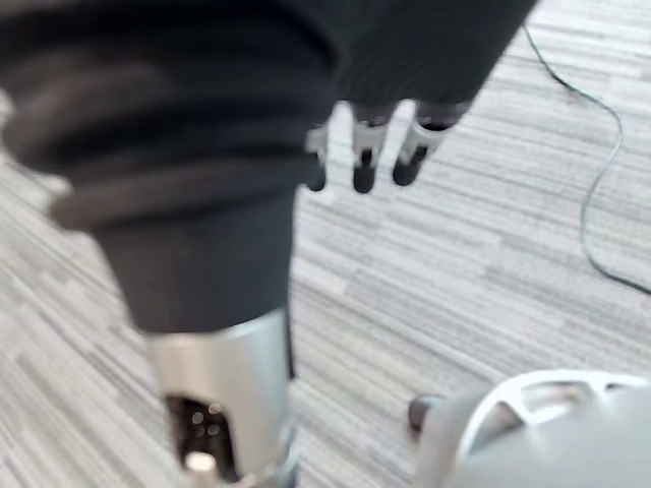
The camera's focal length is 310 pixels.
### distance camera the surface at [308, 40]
about 4.8 cm

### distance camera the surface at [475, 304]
about 58.5 cm

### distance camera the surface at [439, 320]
about 59.2 cm

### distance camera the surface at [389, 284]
about 64.3 cm

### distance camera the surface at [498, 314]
about 56.8 cm

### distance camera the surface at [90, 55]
about 3.8 cm

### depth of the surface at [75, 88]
about 3.9 cm

